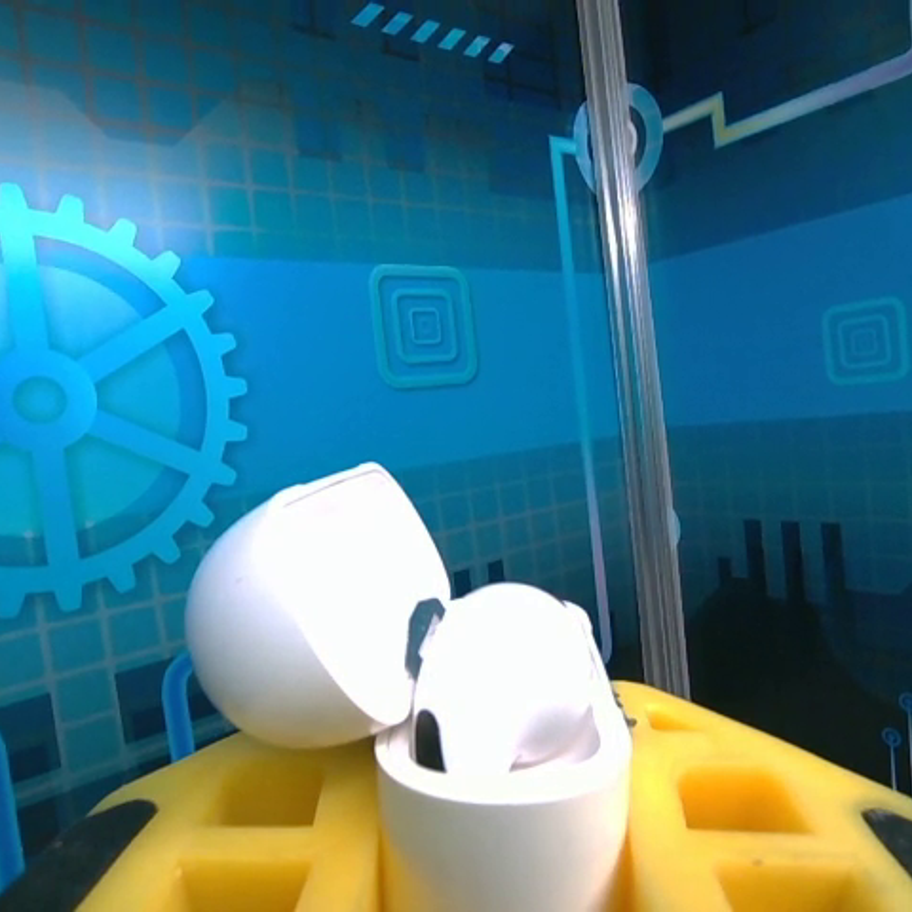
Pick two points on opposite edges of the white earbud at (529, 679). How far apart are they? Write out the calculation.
Physical span: about 1.7 cm
Edge pixels: (418, 679), (593, 679)
Span in the image = 593 - 418 = 175 px
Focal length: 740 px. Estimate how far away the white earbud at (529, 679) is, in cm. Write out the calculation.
Distance = focal length * physical span / span in the image = 740 * 1.7 / 175 = 7.2 cm
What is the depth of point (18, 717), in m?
0.486
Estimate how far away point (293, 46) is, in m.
0.631
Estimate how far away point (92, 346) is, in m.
0.524
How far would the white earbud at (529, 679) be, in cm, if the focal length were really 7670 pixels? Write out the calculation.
Distance = focal length * physical span / span in the image = 7670 * 1.7 / 175 = 74.5 cm
